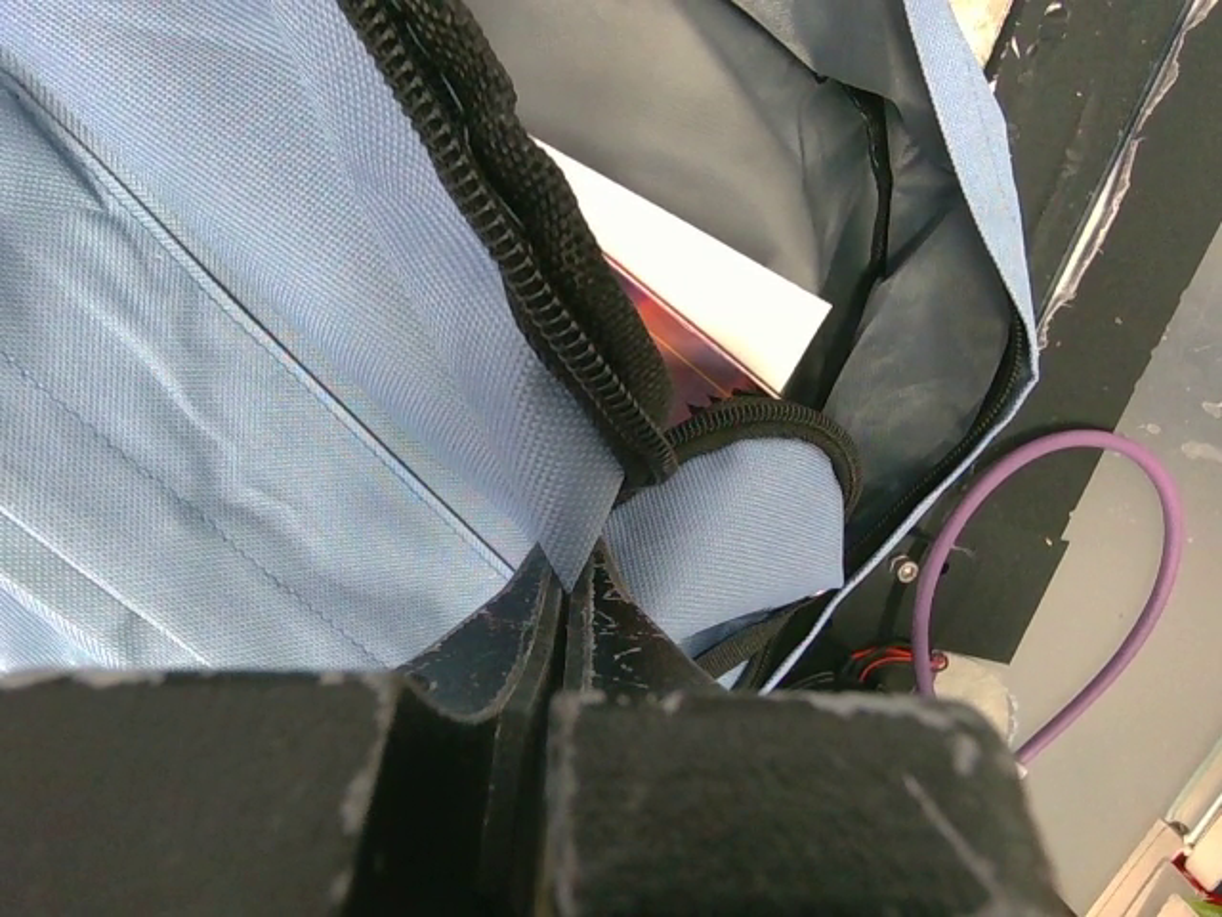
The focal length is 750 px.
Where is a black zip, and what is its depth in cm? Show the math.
Pixel: (434, 58)
Endpoints: (488, 247), (573, 200)
Span in pixels = √((573 − 488)² + (247 − 200)²) = 97 px
Physical span ≈ 1.6 cm
Distance from the camera = focal length × physical span / span in pixels = 750 × 1.6 / 97 = 12.4 cm
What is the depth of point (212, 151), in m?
0.184
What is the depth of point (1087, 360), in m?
0.313
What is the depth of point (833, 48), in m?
0.249
